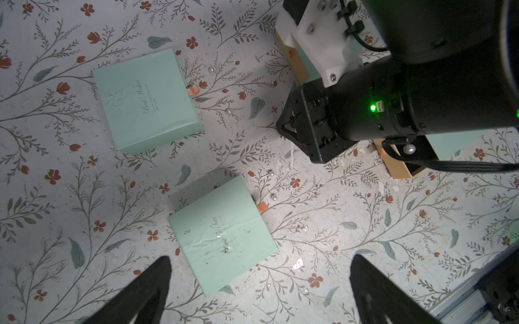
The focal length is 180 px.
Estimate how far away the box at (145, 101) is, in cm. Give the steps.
Actual size ≈ 8.9 cm
Opposite edges: (106, 115), (185, 88)
Apparent size = √((185 - 106)² + (115 - 88)²) = 83 px
Distance from the camera = focal length · actual size / apparent size = 180 · 8.9 / 83 = 19.3 cm
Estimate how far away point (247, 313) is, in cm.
22.5
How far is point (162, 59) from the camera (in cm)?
21.5
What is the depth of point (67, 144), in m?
0.22
